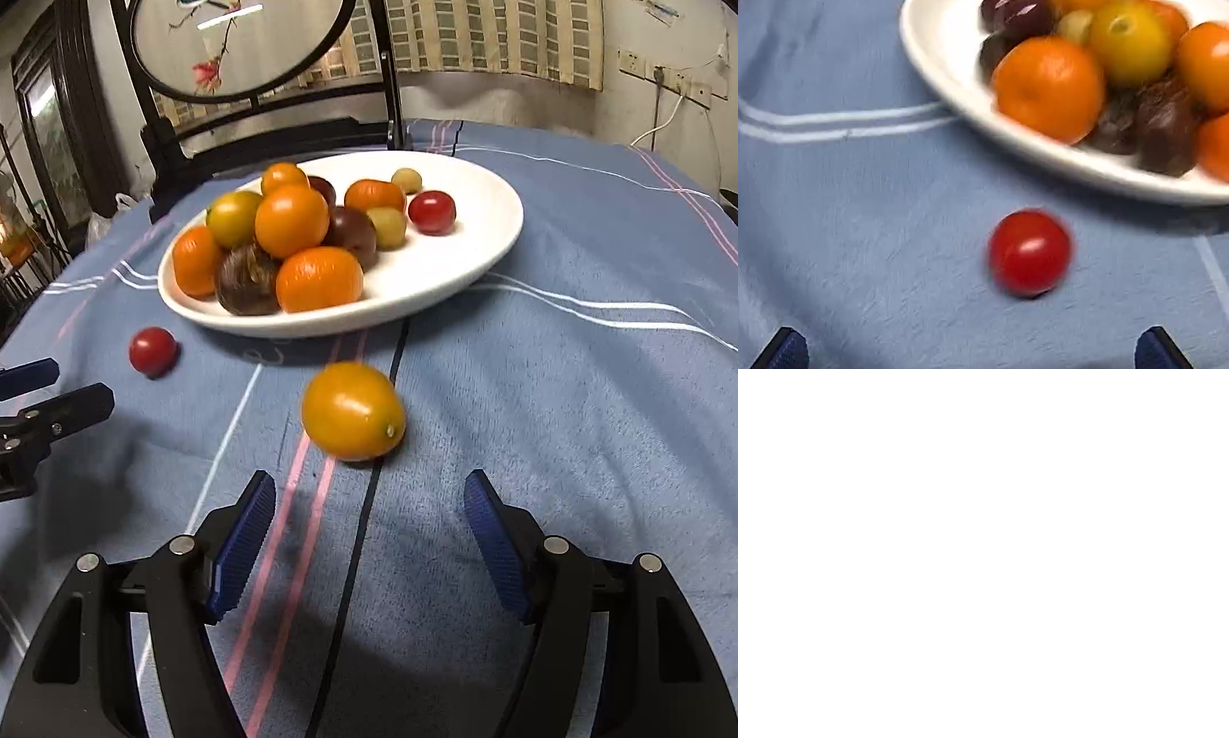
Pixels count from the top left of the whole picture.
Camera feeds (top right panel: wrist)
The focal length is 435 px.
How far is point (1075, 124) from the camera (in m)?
0.16
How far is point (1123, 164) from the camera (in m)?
0.18
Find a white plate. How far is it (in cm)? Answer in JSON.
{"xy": [935, 33], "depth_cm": 22.8}
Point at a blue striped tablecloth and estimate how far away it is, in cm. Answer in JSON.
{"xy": [806, 203], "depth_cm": 17.3}
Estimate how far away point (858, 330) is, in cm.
14.2
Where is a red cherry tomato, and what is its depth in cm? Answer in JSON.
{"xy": [1029, 251], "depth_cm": 14.1}
